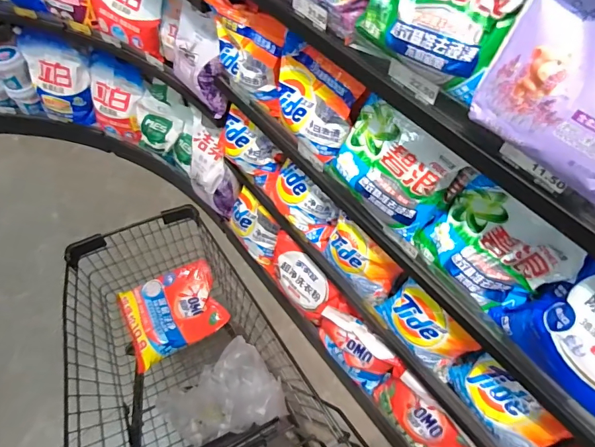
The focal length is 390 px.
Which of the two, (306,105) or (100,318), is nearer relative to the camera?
(306,105)

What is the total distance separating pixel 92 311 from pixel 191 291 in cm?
27.2

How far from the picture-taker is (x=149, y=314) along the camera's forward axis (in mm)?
1054

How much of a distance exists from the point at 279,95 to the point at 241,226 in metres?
0.669

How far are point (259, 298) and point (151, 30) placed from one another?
1.091 metres

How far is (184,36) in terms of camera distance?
1178mm

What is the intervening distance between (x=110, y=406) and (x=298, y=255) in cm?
68.7

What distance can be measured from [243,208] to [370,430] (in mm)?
907

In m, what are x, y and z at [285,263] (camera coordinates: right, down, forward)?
(-0.042, 0.140, 1.351)

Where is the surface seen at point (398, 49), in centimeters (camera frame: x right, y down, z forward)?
(14.1, -24.1, 54.5)

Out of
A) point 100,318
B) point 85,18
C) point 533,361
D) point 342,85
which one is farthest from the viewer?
point 85,18

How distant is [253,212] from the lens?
1.418 m

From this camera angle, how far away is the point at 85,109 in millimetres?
1897

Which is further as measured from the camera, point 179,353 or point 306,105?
point 179,353

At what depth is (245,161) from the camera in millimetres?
1238

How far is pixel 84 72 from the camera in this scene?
5.810 ft

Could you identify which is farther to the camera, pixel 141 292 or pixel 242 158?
pixel 242 158

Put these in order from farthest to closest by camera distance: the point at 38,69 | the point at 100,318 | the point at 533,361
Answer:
the point at 38,69 > the point at 100,318 > the point at 533,361

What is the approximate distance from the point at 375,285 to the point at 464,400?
0.333m

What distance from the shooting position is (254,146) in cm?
120.0

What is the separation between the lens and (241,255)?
5.610ft

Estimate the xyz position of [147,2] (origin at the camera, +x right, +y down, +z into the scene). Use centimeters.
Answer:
(-50.6, -74.7, 131.6)

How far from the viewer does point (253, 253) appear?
4.933ft
